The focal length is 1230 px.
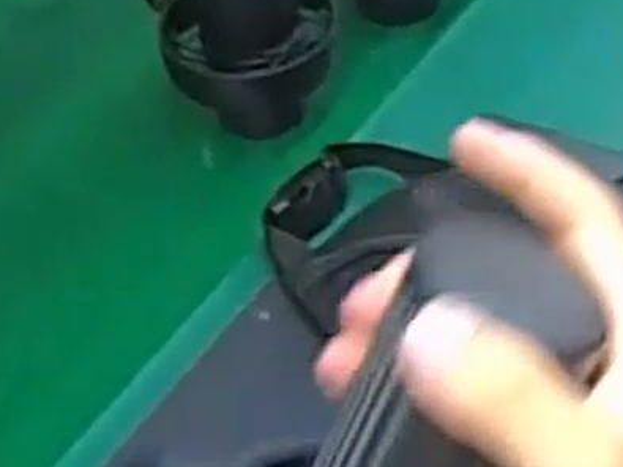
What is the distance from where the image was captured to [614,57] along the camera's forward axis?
760mm

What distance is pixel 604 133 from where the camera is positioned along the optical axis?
2.348ft

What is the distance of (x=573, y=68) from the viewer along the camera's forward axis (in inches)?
29.82

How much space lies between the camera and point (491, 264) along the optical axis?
32.1cm

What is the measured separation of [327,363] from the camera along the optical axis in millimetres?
342

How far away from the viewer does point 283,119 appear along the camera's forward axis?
73.6 centimetres
